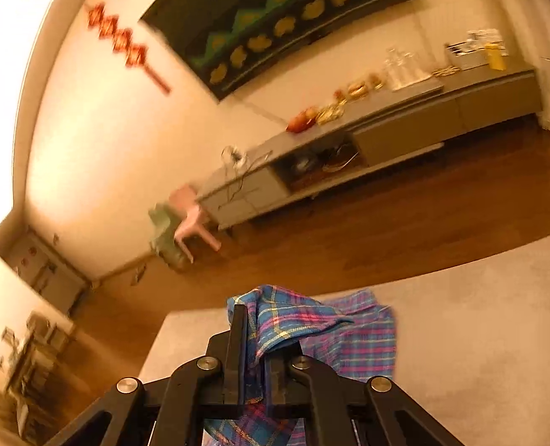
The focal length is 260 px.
Point 222,24 is at a depth of 4.0 feet.
The Euclidean distance from point 230,197 to point 258,86 measures 2.6 feet.
Point 448,367 and point 469,298 differ in depth, and the closer of them is point 448,367.
In this image, the depth of point 388,229 is roughly 3.9 feet.
The camera sees point 220,194 at a depth of 5.7 feet.
Point 230,197 has a depth from the camera of 5.7 feet.
As far as I can tell, point 258,86 is 5.1 feet from the camera.
